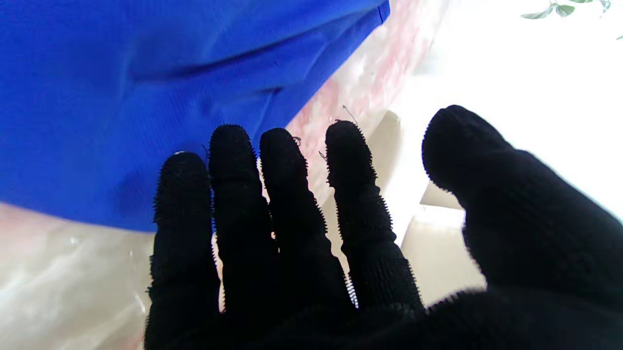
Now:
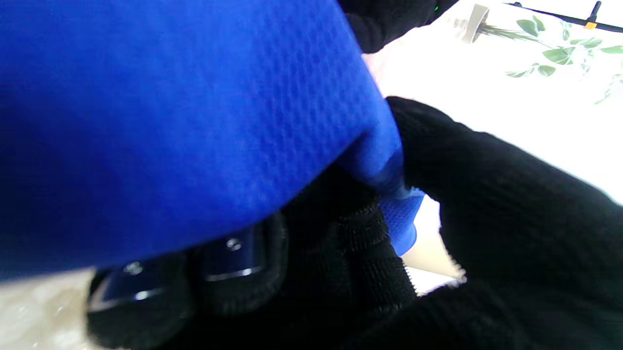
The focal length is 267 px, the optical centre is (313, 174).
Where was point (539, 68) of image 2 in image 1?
[557, 8]
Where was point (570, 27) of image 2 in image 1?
out of view
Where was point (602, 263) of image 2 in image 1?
on the gripper
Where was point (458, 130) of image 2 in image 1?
on the gripper
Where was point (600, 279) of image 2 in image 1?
on the gripper
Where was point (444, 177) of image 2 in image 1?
on the gripper
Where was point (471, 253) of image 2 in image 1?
on the gripper
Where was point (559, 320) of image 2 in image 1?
on the gripper
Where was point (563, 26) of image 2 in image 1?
out of view
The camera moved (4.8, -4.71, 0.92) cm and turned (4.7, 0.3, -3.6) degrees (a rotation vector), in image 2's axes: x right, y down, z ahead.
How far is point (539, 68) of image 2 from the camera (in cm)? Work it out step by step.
Same point in image 1: (557, 8)
Lens distortion: too large to triangulate
Depth by eye ≈ 67.7 cm
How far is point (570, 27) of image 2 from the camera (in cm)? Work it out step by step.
Same point in image 1: out of view, so can't triangulate
Depth by eye ≈ 71.4 cm
